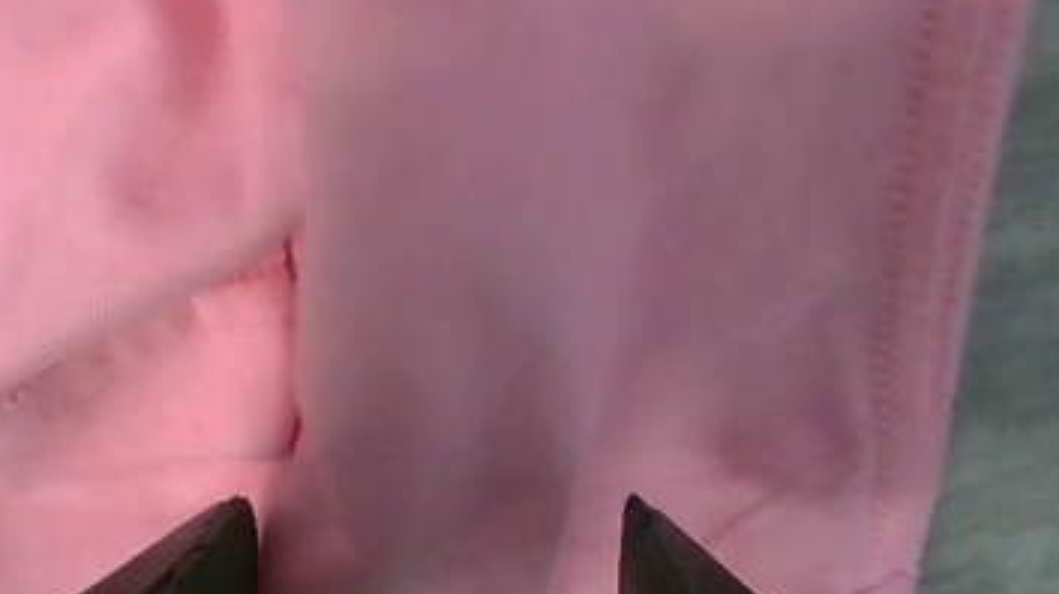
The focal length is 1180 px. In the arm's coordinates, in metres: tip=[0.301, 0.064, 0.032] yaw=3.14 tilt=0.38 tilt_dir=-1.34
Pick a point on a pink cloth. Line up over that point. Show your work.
Pink cloth: pixel (421, 109)
Spot straight below the gripper: (432, 533)
Gap right in the image ≈ 0.000 m
Gap up in the image ≈ 0.053 m
Image right, in the arm's axes = (cos(yaw), sin(yaw)) = (cos(3.14), sin(3.14)) = (-1.000, 0.002)
Image up, in the arm's axes = (-sin(yaw), cos(yaw)) = (-0.002, -1.000)
Move = gap right · image right + gap up · image up = 0.000 · (-1.000, 0.002) + 0.053 · (-0.002, -1.000) = (0.000, -0.053) m
Goal = tip + move = (0.301, 0.064) + (0.000, -0.053) = (0.301, 0.011) m
Length of the move = √(0.000² + (-0.053)²) = 0.053 m
Lined up to begin with (within 0.02 m)? 0.053 ≥ 0.02, so no
